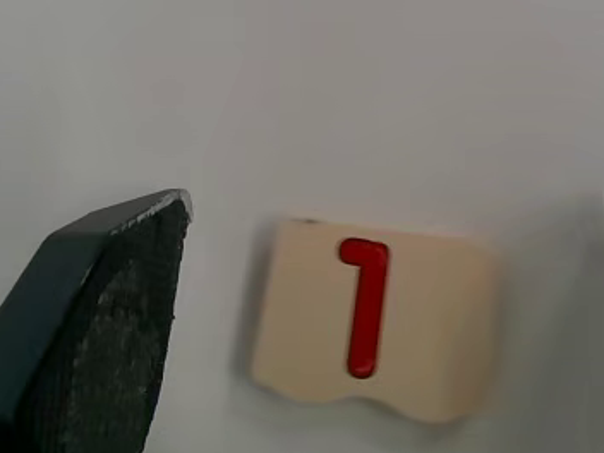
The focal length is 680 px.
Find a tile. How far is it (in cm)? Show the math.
Location: (373, 318)
Opposite edges: (263, 301), (495, 338)
Size in the image = √((495 - 263)² + (338 - 301)²) = 235 px
Physical size ≈ 3.6 cm
Depth = focal length × physical size / size in the image = 680 × 3.6 / 235 = 10.4 cm
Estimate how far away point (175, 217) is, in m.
0.10
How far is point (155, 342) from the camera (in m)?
0.09
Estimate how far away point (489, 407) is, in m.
0.10
